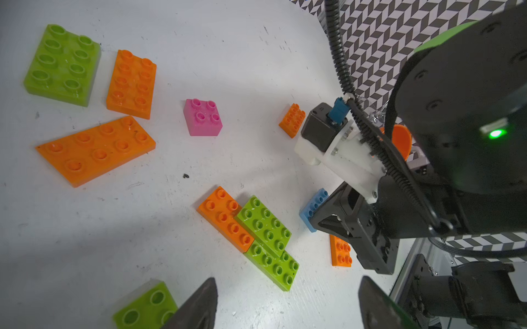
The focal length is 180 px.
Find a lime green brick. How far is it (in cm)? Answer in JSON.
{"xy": [63, 67], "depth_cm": 15.1}
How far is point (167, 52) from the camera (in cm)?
22.6
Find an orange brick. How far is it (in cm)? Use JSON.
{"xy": [85, 154], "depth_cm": 14.0}
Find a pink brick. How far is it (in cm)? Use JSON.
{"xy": [202, 115], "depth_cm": 19.9}
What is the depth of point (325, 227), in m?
0.233
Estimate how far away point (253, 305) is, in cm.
18.3
